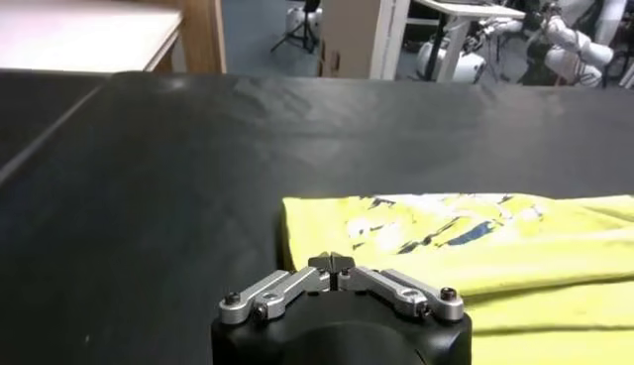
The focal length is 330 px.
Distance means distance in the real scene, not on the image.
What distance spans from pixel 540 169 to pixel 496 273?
24.8 centimetres

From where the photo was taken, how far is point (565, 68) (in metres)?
1.829

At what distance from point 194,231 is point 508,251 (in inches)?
10.53

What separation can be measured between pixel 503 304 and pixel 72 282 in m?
0.319

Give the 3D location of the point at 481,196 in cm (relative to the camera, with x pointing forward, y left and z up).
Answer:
(33.7, -17.1, -1.4)

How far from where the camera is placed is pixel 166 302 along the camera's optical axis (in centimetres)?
23.3

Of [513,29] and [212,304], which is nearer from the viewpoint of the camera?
[212,304]

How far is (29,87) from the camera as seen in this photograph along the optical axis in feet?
1.545

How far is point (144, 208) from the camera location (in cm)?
30.3

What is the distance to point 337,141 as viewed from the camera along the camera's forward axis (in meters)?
0.427

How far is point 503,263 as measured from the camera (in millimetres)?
255

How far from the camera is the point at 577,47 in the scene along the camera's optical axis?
5.089ft

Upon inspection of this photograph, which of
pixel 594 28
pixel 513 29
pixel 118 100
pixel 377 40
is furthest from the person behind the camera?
pixel 513 29

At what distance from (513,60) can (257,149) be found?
13.670 ft

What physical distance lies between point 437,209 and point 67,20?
37.44 inches

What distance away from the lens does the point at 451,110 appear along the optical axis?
0.532 metres

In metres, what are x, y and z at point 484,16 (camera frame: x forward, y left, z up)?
(1.298, -0.675, 0.673)

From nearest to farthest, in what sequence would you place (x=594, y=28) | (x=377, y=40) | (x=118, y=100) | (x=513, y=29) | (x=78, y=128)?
(x=78, y=128)
(x=118, y=100)
(x=377, y=40)
(x=594, y=28)
(x=513, y=29)

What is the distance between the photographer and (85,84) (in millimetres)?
495

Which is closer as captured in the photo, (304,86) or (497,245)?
(497,245)

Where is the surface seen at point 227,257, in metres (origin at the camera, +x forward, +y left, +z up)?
(0.269, 0.075, -0.061)

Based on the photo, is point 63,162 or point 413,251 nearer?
point 413,251

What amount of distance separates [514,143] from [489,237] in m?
0.248
